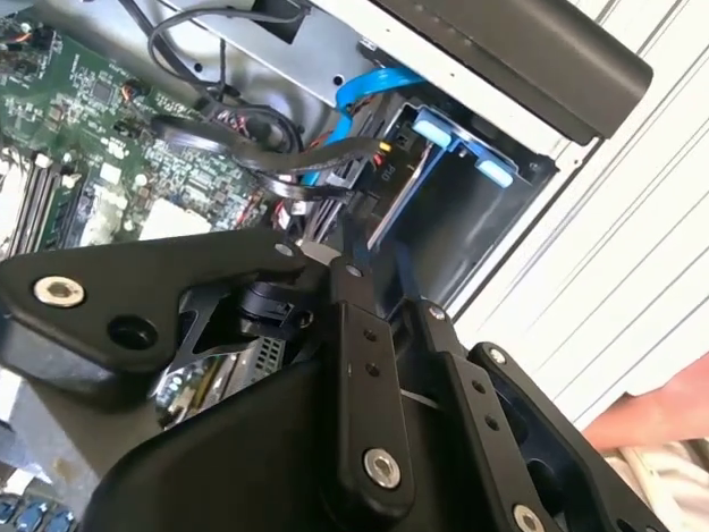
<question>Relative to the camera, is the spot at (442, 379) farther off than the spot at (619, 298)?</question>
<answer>Nope</answer>
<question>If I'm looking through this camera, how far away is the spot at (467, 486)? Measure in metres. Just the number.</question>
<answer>0.075</answer>
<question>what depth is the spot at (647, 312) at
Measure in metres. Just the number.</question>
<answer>0.397</answer>
